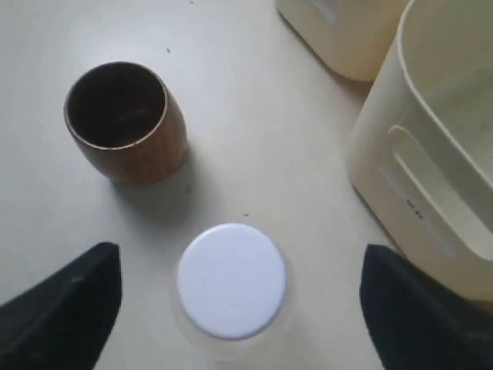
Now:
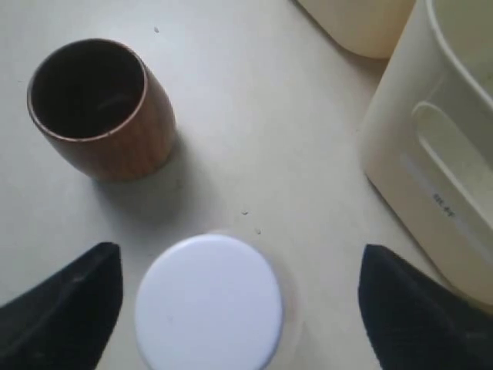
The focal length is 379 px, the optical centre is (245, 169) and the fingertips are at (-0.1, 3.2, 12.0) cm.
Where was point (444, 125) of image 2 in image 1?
[412, 144]
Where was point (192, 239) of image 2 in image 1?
[217, 227]
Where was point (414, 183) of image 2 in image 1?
[391, 190]
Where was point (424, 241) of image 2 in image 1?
[400, 240]
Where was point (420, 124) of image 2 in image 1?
[394, 143]
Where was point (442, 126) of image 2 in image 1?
[411, 146]
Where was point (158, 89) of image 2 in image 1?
[175, 106]
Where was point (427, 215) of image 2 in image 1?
[402, 218]
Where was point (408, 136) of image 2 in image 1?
[385, 152]
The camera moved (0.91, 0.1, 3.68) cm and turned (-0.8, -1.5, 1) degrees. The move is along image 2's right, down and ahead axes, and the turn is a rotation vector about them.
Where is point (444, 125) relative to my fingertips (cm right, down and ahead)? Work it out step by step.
Match in image 1: (412, 144)
Lens distortion: small
With the camera's turn undone = (412, 144) rotated by (0.8, 1.5, -1) degrees = (424, 135)
Shift in x = 424 - 444 = -20 px
Pixels from centre = 424 - 245 = 179 px
Depth = (focal length × move right - pixels from centre × move ahead) / shift = (379 × 0.91 - 179 × 3.68) / (-20) = (344.89 - 658.72) / (-20) = -313.83 / (-20) = 15.7 cm
Right of the camera = (x - centre x) × depth / focal length = (444 - 245) × 15.7 / 379 = 8.2 cm
Down from the camera = (y - centre y) × depth / focal length = (125 - 169) × 15.7 / 379 = -1.8 cm
Offset = (right, down, depth) - fingertips = (8.2, -1.8, 15.7) - (-0.1, 3.2, 12.0) = (8.3, -5.0, 3.7) cm
Is that point where the fingertips would close? no
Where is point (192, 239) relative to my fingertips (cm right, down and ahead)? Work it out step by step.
Match in image 1: (217, 227)
Lens distortion: small
With the camera's turn undone = (217, 227) rotated by (0.8, 1.5, -1) degrees = (228, 222)
Shift in x = 228 - 192 = 36 px
Pixels from centre = 228 - 245 = -17 px
Depth = (focal length × move right - pixels from centre × move ahead) / shift = (379 × 0.91 - (-17) × 3.68) / 36 = (344.89 - (-62.56)) / 36 = 407.45 / 36 = 11.3 cm
Right of the camera = (x - centre x) × depth / focal length = (192 - 245) × 11.3 / 379 = -1.6 cm
Down from the camera = (y - centre y) × depth / focal length = (239 - 169) × 11.3 / 379 = 2.1 cm
Offset = (right, down, depth) - fingertips = (-1.6, 2.1, 11.3) - (-0.1, 3.2, 12.0) = (-1.5, -1.1, -0.7) cm
Is that point where the fingertips would close? maybe
